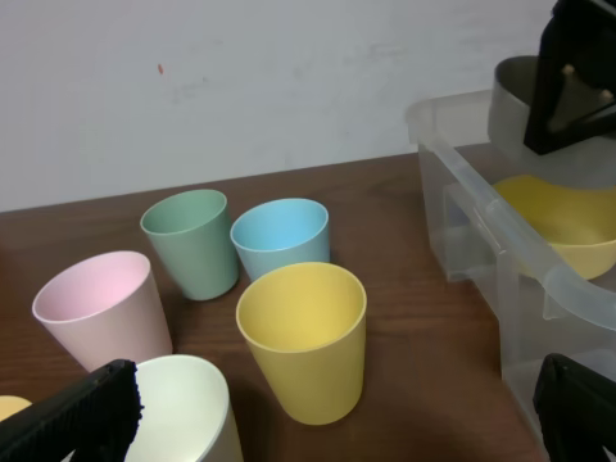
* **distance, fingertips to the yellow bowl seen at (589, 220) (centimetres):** 34.8
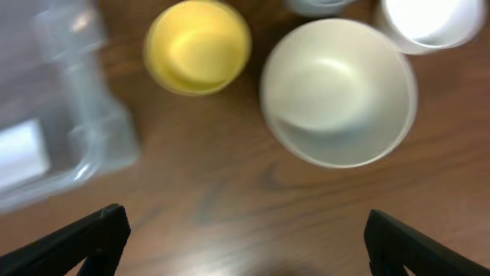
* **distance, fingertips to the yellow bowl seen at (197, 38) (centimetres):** 30.6
